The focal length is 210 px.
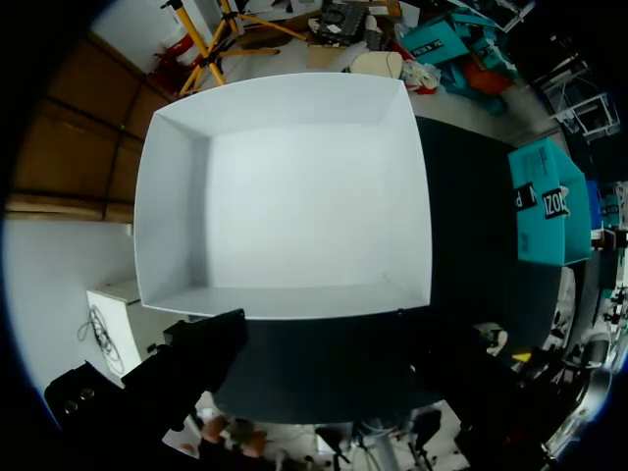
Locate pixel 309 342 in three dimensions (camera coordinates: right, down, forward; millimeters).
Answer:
(-18, 186, 347)

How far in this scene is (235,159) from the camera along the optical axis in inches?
13.28

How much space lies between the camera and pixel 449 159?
0.347 m

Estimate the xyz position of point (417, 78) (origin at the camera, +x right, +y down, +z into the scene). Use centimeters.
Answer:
(66.7, -111.0, 96.7)

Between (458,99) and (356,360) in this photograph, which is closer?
(356,360)

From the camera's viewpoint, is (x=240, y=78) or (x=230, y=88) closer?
(x=230, y=88)

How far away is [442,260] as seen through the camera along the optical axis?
0.348 metres

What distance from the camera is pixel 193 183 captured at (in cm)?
33.7

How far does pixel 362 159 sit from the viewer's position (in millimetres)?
342

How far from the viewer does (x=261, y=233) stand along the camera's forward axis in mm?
341

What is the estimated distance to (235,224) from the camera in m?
0.340

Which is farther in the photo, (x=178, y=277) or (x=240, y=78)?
(x=240, y=78)

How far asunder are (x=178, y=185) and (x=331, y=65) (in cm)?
134.1

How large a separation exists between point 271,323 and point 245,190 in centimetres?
23.9

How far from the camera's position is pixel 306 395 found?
349mm

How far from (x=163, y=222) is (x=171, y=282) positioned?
0.099 meters

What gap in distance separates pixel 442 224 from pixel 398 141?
187mm
